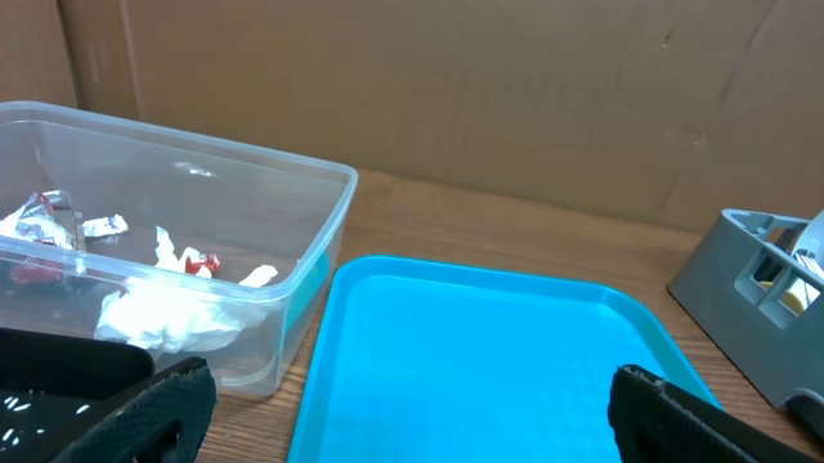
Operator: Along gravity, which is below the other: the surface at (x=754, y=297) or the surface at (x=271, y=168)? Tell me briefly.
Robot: Of the surface at (x=754, y=297) and the surface at (x=271, y=168), the surface at (x=754, y=297) is lower.
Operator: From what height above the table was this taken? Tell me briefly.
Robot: The camera is 24.2 cm above the table.
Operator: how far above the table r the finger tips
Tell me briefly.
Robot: The fingertips are 16.6 cm off the table.
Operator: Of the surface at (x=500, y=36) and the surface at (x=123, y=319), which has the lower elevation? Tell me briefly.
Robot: Of the surface at (x=500, y=36) and the surface at (x=123, y=319), the surface at (x=123, y=319) is lower.
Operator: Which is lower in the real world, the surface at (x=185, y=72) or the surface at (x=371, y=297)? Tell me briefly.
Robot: The one that's lower is the surface at (x=371, y=297).
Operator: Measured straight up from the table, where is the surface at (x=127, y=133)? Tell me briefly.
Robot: Measured up from the table, the surface at (x=127, y=133) is at 8.9 cm.
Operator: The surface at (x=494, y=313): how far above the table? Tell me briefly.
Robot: The surface at (x=494, y=313) is 0.0 cm above the table.
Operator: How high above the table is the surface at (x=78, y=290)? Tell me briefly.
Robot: Measured up from the table, the surface at (x=78, y=290) is at 7.0 cm.
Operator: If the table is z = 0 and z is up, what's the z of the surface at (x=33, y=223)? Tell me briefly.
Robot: Relative to the table, the height of the surface at (x=33, y=223) is 2.7 cm.
